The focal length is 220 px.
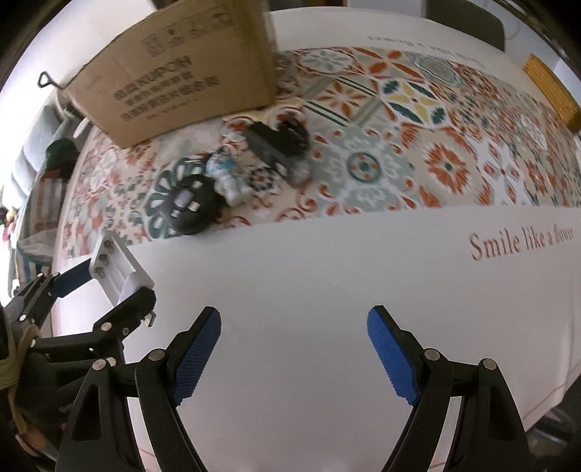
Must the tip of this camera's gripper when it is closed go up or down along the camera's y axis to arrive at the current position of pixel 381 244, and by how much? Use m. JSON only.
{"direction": "up", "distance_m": 0.041}

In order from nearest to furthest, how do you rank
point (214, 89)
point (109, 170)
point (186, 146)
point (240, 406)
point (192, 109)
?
point (240, 406) < point (214, 89) < point (192, 109) < point (186, 146) < point (109, 170)

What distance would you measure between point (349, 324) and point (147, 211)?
227 millimetres

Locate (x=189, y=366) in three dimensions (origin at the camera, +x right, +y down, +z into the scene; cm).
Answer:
(-4.1, 4.5, 7.2)

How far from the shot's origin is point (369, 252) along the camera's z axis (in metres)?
0.165

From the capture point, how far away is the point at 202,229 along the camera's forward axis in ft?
0.577

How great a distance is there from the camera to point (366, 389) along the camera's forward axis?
0.143 metres

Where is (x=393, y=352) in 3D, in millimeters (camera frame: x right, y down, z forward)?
(40, 42, 78)

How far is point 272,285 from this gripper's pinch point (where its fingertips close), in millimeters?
45

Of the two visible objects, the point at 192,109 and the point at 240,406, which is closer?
the point at 240,406

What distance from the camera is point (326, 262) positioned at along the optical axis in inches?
6.61

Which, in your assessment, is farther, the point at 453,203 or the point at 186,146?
the point at 186,146

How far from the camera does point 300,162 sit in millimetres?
159

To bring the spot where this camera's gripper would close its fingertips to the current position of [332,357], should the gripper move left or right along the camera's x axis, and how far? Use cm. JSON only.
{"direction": "right", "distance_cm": 2.7}

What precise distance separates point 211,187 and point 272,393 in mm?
173

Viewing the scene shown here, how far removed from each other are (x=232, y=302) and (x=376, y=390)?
135 millimetres

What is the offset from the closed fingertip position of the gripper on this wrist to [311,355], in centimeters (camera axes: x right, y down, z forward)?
(1.2, 4.2, 2.5)

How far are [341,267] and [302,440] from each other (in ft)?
0.502

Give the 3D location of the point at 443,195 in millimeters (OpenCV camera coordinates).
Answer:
(135, -50, 166)

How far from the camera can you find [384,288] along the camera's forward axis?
15.8cm

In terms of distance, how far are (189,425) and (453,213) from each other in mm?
318

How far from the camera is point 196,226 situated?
0.169m

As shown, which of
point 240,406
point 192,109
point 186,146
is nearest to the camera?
point 240,406

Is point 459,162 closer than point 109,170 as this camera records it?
Yes

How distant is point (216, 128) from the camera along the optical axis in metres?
0.215

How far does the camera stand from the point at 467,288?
0.481 ft

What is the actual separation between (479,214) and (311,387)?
216mm
